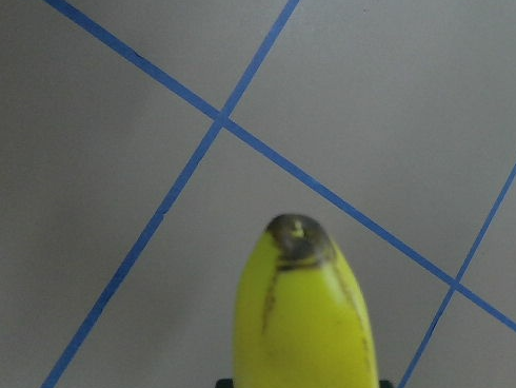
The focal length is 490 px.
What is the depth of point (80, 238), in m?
0.422
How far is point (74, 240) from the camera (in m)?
0.420
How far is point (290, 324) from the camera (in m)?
0.157
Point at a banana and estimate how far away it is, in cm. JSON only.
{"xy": [303, 335], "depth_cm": 15.5}
